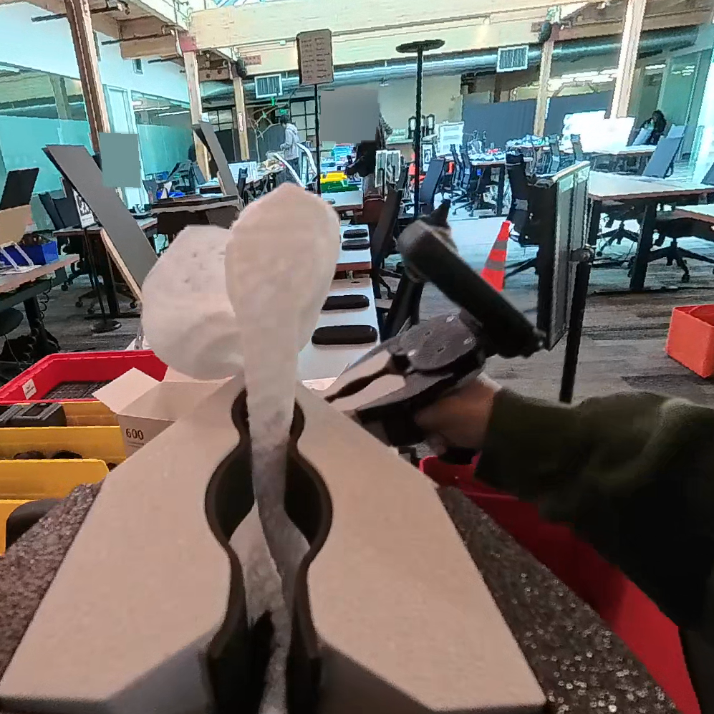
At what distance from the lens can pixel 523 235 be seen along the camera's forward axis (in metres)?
5.201

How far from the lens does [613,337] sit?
12.889 ft

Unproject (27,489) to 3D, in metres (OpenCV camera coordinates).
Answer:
(-0.471, 0.188, 0.737)

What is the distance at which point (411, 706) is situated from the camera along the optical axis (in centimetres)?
6.1

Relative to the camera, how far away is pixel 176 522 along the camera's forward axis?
0.269 ft

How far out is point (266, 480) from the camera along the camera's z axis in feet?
0.382

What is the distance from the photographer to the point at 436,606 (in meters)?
0.074

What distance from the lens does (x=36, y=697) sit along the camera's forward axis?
0.179 ft

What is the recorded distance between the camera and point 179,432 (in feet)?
0.342

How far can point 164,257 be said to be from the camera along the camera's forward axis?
12.7cm
